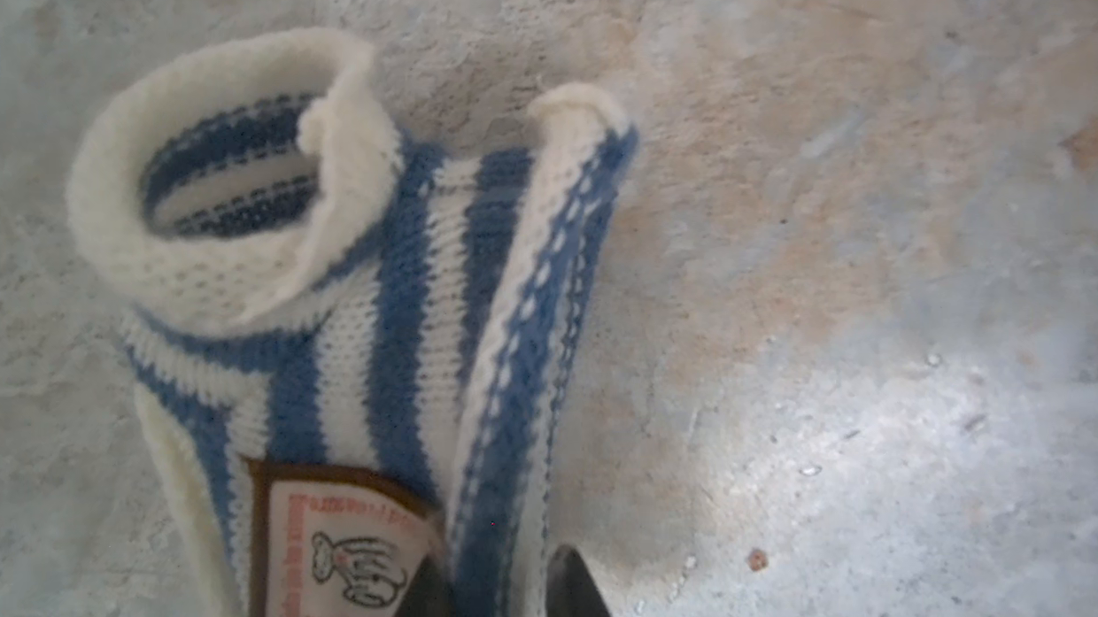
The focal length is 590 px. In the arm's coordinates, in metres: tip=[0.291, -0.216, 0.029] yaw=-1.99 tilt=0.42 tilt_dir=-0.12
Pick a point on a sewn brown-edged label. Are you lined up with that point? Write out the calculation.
Sewn brown-edged label: at (335, 559)
Going straight down, the gripper lands at: (491, 584)
Gap right in the image ≈ -0.024 m
Gap up in the image ≈ 0.003 m
Image right, in the arm's axes = (cos(yaw), sin(yaw)) = (cos(-1.99), sin(-1.99)) = (-0.407, -0.913)
Image up, in the arm's axes = (-sin(yaw), cos(yaw)) = (0.913, -0.407)
Move = gap right × image right + gap up × image up = -0.024 × (-0.407, -0.913) + 0.003 × (0.913, -0.407) = (0.013, 0.021) m
Target = tip + move = (0.291, -0.216) + (0.013, 0.021) = (0.304, -0.195) m
Distance to move = √(0.013² + 0.021²) = 0.025 m
Lined up (within 0.02 m)? 0.025 ≥ 0.02, so no
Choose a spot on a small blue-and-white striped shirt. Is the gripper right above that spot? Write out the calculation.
Small blue-and-white striped shirt: at (339, 320)
Going straight down, the gripper lands at: (491, 584)
Gap right in the image ≈ -0.023 m
Gap up in the image ≈ 0.040 m
Image right, in the arm's axes = (cos(yaw), sin(yaw)) = (cos(-1.99), sin(-1.99)) = (-0.407, -0.913)
Image up, in the arm's axes = (-sin(yaw), cos(yaw)) = (0.913, -0.407)
Move = gap right × image right + gap up × image up = -0.023 × (-0.407, -0.913) + 0.040 × (0.913, -0.407) = (0.046, 0.005) m
Target = tip + move = (0.291, -0.216) + (0.046, 0.005) = (0.337, -0.211) m
Distance to move = √(0.046² + 0.005²) = 0.046 m
Lined up (within 0.02 m)? 0.046 ≥ 0.02, so no
